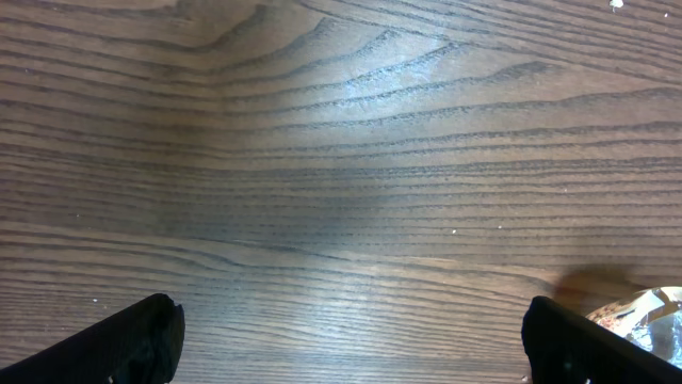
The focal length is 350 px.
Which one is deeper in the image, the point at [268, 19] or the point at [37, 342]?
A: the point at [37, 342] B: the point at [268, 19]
A

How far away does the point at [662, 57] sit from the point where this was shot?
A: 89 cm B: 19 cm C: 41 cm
B

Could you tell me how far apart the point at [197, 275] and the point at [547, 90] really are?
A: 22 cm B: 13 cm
A

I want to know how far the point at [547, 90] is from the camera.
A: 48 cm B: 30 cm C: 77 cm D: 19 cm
D

